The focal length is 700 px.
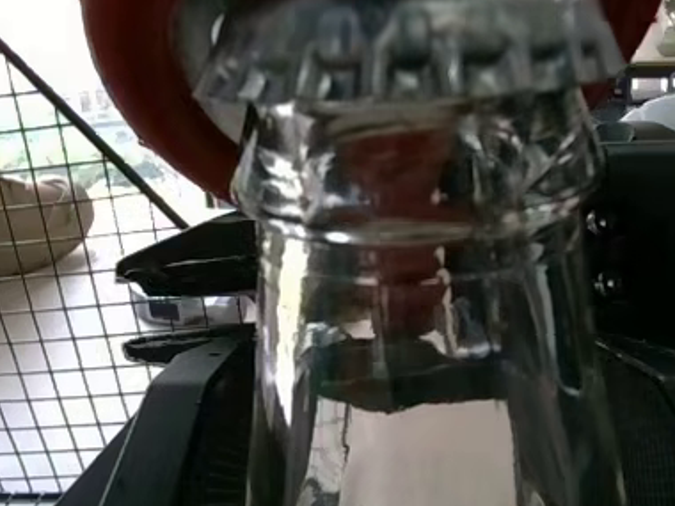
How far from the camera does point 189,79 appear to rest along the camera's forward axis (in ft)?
0.25

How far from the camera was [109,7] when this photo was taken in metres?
0.07

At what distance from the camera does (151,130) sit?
3.14 inches

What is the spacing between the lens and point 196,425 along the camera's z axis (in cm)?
6.8

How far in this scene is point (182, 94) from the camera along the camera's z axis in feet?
0.25

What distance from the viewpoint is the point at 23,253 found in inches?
21.52

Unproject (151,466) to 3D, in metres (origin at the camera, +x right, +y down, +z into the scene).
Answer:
(-0.017, 0.020, 0.064)

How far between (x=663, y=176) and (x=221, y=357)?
7.6cm

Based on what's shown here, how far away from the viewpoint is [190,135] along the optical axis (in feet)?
0.26

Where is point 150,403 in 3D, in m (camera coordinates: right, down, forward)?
(-0.019, 0.016, 0.072)

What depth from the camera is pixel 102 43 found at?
7.5 cm

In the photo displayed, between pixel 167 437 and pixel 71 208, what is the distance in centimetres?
56.6

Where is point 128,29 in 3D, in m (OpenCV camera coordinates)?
(-0.021, -0.023, 0.074)

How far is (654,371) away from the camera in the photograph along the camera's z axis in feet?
0.25
